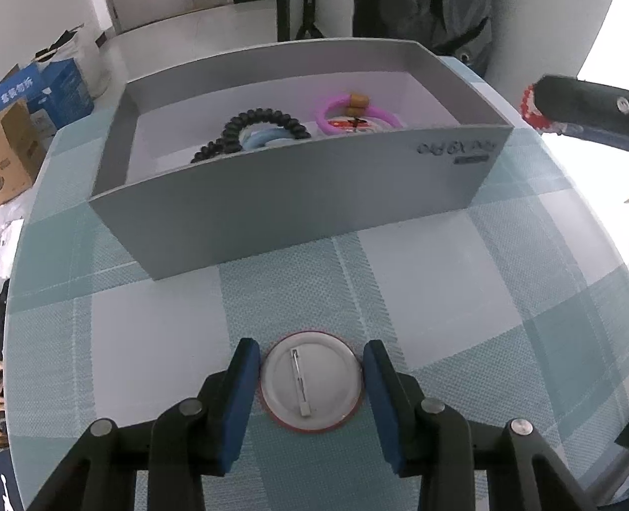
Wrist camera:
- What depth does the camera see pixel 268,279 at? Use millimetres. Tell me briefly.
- Pixel 268,279 appears at a camera distance of 140 millimetres.
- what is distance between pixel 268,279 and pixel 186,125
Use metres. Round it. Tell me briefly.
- A string stretched from pixel 268,279 to pixel 186,125 would measure 0.11 metres.
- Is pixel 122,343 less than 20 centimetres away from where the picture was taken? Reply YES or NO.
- YES
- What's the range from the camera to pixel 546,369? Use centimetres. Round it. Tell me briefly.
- The depth of pixel 546,369 is 12 centimetres.
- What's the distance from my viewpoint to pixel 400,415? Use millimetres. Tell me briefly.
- In camera coordinates, pixel 400,415 has a depth of 72 millimetres.
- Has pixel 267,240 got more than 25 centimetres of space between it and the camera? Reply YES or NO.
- NO
